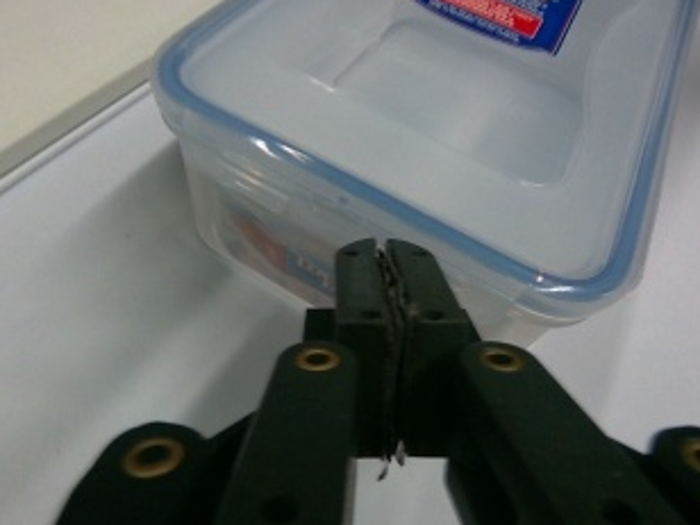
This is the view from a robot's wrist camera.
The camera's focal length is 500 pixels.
the spot at (26, 414) distance from viewpoint: 131 mm
the spot at (46, 473) observed depth: 124 mm
how much farther the spot at (64, 157) is than the spot at (226, 407): 41 mm
